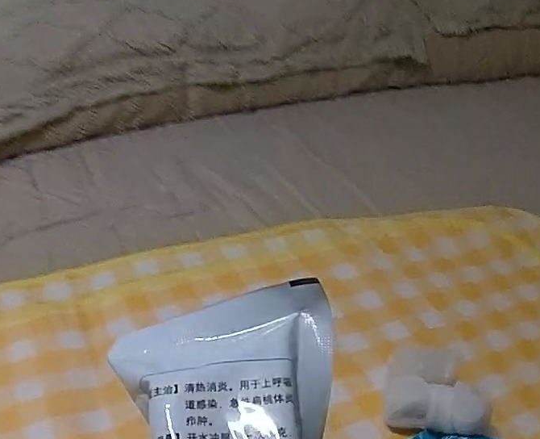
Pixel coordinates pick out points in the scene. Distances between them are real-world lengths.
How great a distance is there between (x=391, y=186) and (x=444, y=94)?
36.3 centimetres

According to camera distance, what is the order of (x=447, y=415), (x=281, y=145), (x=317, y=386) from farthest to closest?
(x=281, y=145), (x=447, y=415), (x=317, y=386)

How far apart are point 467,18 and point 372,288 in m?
0.680

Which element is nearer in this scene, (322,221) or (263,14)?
(322,221)

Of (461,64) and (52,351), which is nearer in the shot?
(52,351)

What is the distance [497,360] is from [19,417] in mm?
340

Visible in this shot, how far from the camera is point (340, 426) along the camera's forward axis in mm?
354

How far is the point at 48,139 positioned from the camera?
0.683 meters

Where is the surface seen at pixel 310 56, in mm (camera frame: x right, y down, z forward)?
(59, -231, 830)

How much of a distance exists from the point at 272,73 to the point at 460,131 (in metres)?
0.263

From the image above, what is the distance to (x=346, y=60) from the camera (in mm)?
852

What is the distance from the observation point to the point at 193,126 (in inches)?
29.41

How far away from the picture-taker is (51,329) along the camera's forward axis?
1.349ft

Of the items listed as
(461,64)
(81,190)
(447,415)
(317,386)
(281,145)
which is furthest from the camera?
(461,64)

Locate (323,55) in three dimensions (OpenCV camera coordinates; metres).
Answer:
(0.077, -0.236, 0.839)

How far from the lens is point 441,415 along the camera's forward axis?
32.9 centimetres

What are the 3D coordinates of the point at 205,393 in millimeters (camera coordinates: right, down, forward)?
(-16, 42, 142)

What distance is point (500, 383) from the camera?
1.300 feet

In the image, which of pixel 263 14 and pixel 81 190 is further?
pixel 263 14

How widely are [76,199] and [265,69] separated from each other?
34.0 centimetres

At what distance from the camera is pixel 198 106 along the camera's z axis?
0.769 metres

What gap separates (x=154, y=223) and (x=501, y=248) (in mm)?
326

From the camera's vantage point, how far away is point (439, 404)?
1.089 ft
